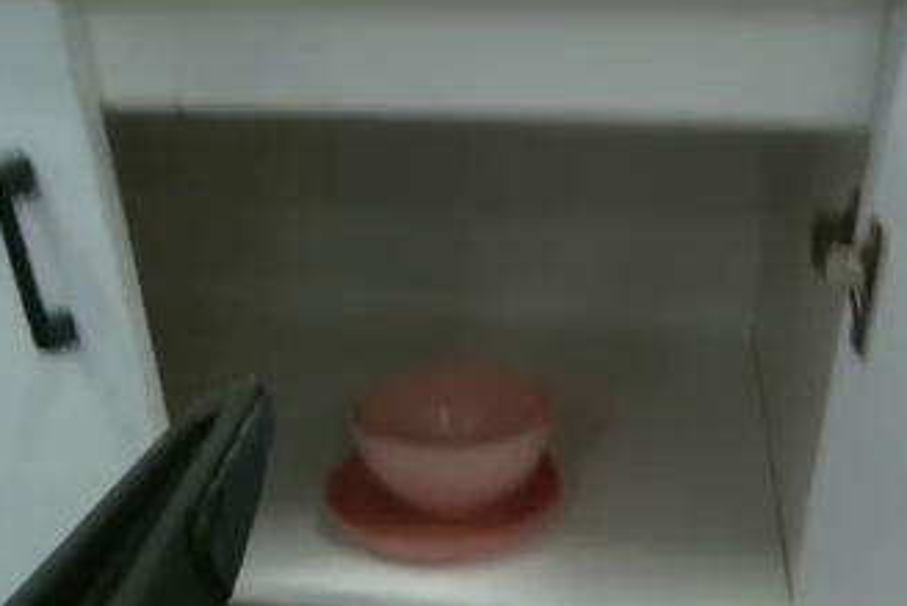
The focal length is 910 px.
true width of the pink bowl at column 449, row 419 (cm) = 12.1
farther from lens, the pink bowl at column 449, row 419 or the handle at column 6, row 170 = pink bowl
